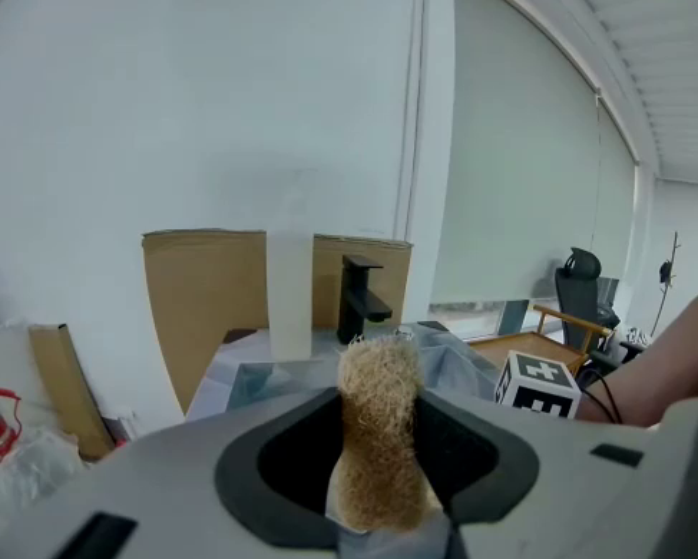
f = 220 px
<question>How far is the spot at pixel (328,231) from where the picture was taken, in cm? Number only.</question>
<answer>48.6</answer>
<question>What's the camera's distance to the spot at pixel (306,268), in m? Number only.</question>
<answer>0.322</answer>
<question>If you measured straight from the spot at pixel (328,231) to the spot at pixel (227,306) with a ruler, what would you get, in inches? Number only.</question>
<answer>11.0</answer>
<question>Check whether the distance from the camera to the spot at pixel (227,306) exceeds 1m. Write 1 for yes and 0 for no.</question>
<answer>0</answer>
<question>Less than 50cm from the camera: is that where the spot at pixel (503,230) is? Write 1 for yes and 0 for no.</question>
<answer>0</answer>
